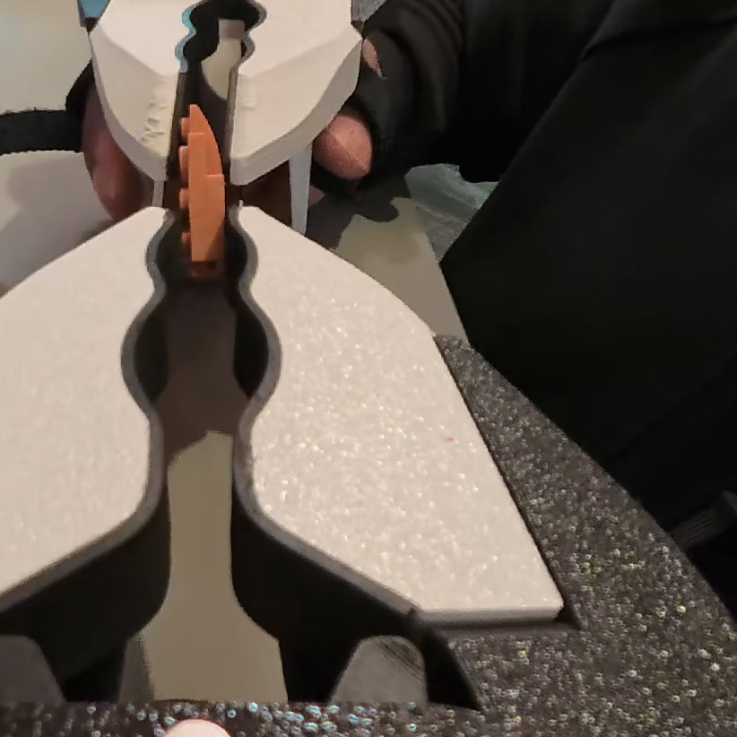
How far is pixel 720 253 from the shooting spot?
28.2cm

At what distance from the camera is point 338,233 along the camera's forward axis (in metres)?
0.37

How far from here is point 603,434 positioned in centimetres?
30.5

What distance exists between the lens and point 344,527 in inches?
2.90

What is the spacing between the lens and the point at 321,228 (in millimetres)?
363

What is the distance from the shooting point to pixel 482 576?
0.238 feet

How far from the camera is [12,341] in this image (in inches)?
3.33

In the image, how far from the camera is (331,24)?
165 mm

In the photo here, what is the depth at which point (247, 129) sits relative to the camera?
137 millimetres
